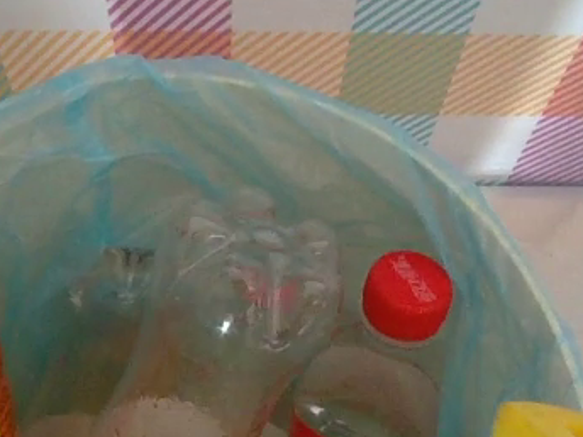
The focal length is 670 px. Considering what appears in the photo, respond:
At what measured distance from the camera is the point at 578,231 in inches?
24.06

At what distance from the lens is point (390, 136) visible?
0.25 meters

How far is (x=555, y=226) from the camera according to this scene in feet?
2.01

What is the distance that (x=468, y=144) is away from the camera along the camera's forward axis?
60.2 cm

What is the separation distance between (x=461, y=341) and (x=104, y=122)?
6.20 inches

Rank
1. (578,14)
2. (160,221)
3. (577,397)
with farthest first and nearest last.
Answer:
(578,14) → (160,221) → (577,397)

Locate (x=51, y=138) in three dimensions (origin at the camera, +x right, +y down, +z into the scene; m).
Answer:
(-0.092, -0.031, 0.248)

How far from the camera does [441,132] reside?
1.926 ft

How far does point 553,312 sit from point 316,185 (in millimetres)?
101

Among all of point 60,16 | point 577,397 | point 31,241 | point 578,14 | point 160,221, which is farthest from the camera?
point 578,14

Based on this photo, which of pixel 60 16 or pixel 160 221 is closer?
pixel 160 221

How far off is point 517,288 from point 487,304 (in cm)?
1.2

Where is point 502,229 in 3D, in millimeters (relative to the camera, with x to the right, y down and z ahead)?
(72, 4, 235)

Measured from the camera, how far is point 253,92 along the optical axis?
26.2cm

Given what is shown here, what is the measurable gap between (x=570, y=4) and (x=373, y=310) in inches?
13.65

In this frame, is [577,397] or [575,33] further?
[575,33]

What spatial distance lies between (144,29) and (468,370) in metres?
0.34

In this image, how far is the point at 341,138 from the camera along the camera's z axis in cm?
25.7

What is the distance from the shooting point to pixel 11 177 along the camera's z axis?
0.25 metres

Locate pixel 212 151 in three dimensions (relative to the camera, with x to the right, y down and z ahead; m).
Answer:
(-0.034, -0.029, 0.283)

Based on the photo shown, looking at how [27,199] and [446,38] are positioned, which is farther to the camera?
[446,38]

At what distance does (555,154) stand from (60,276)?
0.48 meters

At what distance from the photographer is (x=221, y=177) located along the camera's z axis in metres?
0.29
